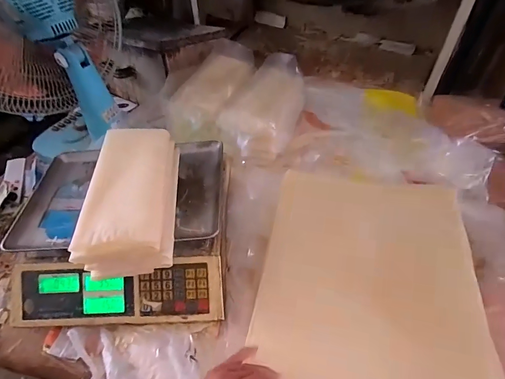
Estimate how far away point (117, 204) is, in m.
0.45
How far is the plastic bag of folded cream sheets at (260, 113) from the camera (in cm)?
74.2
